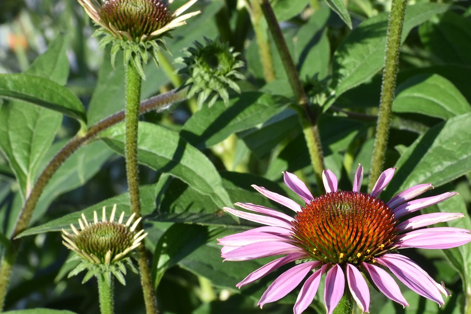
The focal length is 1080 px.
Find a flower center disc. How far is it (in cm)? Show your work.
Position in the image: (344, 227)
Edges: (294, 228), (395, 226)
Span in pixels = √((395 − 294)² + (228 − 226)²) = 101 px
Real span ≈ 3.5 cm
Distance = focal length × real span / span in pixels = 1080 × 3.5 / 101 = 37.4 cm
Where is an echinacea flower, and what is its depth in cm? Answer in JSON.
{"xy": [344, 241], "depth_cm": 36.4}
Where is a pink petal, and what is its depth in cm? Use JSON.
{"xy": [435, 238], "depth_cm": 37.0}
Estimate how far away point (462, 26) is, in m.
0.571
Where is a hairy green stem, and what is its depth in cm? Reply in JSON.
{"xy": [136, 207], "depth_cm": 42.0}
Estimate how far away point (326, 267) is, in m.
0.366
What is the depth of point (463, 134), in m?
0.462
